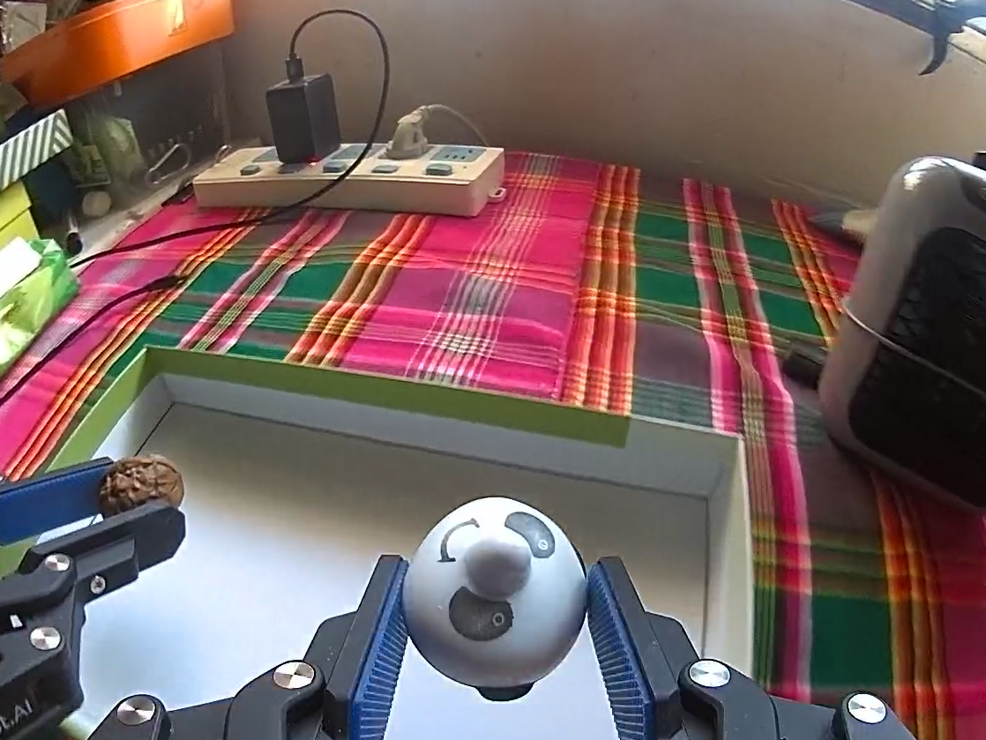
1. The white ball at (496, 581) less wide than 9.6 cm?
Yes.
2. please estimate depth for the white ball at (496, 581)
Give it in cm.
10.4 cm.
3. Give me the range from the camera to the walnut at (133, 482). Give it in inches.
5.4 in.
